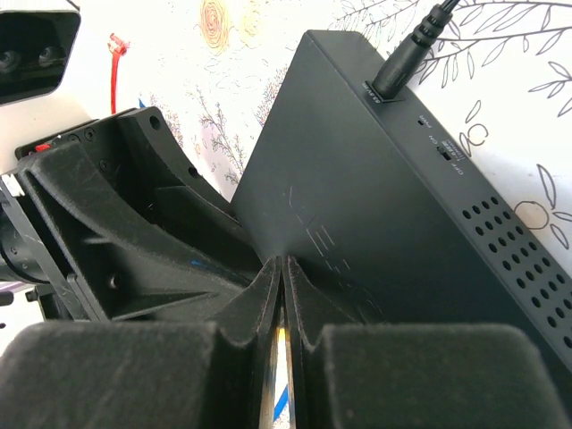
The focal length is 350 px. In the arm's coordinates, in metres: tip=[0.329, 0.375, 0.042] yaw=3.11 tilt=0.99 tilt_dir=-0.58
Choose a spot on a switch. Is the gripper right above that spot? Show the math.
Switch: pixel (444, 154)
Where the gripper would land: (283, 263)
Offset right in the image ≈ 0.052 m
Offset up in the image ≈ 0.055 m
Image right, in the arm's axes = (cos(yaw), sin(yaw)) = (cos(3.11), sin(3.11)) = (-1.000, 0.032)
Image up, in the arm's axes = (-sin(yaw), cos(yaw)) = (-0.032, -1.000)
Move = offset right × image right + offset up × image up = 0.052 × (-1.000, 0.032) + 0.055 × (-0.032, -1.000) = (-0.054, -0.053) m
New position = tip + move = (0.329, 0.375) + (-0.054, -0.053) = (0.275, 0.322) m
Distance to move = √((-0.054)² + (-0.053)²) = 0.076 m
Lined up (within 0.02 m)? 0.076 ≥ 0.02, so no
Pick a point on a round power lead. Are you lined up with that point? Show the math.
Round power lead: pixel (407, 54)
Where the gripper would land: (283, 263)
Offset right in the image ≈ 0.040 m
Offset up in the image ≈ 0.080 m
Image right, in the arm's axes = (cos(yaw), sin(yaw)) = (cos(3.11), sin(3.11)) = (-1.000, 0.032)
Image up, in the arm's axes = (-sin(yaw), cos(yaw)) = (-0.032, -1.000)
Move = offset right × image right + offset up × image up = 0.040 × (-1.000, 0.032) + 0.080 × (-0.032, -1.000) = (-0.043, -0.079) m
New position = tip + move = (0.329, 0.375) + (-0.043, -0.079) = (0.286, 0.296) m
Distance to move = √((-0.043)² + (-0.079)²) = 0.090 m
Lined up (within 0.02 m)? 0.090 ≥ 0.02, so no
